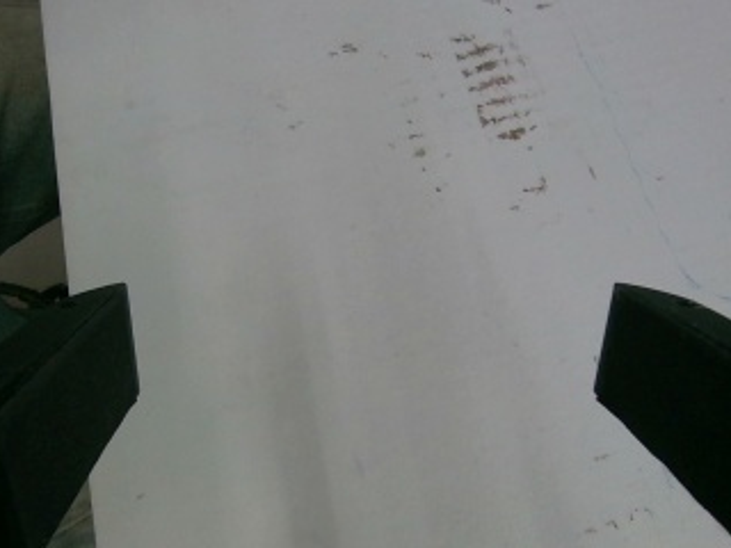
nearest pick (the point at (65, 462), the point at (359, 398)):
The point at (65, 462).
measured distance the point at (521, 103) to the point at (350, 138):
10.1 centimeters.
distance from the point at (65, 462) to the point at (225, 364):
15.7 centimeters.
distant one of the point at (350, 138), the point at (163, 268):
The point at (350, 138).
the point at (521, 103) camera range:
28.8 centimeters.
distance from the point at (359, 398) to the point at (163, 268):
11.1 centimeters.
